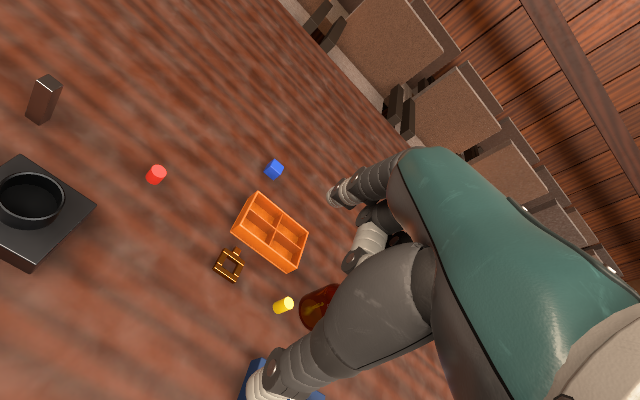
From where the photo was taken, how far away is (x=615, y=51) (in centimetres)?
240.5

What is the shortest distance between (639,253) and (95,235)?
15.131 ft

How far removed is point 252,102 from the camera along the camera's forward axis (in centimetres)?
78.9

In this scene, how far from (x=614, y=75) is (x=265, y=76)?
2833 millimetres

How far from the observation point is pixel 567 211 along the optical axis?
10.152 feet

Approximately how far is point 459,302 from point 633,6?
3176mm

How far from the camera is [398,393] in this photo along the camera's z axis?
0.691 m

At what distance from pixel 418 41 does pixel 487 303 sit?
2.051 meters

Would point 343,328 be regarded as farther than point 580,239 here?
No

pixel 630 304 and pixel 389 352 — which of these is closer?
pixel 630 304

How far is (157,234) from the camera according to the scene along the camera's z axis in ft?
1.620

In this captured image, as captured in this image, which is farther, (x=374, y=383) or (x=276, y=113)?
(x=276, y=113)

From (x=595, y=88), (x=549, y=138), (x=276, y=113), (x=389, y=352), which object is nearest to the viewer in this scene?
(x=389, y=352)

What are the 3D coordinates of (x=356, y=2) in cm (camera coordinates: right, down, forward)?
(24.5, -132.5, 234.1)

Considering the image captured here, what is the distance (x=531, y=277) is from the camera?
71 mm

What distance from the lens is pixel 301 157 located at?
0.826 metres

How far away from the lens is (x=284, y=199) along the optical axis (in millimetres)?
716

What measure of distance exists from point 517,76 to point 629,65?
2.299 ft

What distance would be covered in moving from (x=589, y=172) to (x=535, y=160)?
63.3cm

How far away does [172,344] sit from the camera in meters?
0.442

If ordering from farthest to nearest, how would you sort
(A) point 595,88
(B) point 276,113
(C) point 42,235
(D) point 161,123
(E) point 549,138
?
(E) point 549,138
(A) point 595,88
(B) point 276,113
(D) point 161,123
(C) point 42,235

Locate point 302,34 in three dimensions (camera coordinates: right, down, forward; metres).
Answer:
(-0.058, -0.544, 1.147)

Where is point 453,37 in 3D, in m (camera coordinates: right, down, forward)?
(0.977, -1.189, 2.555)
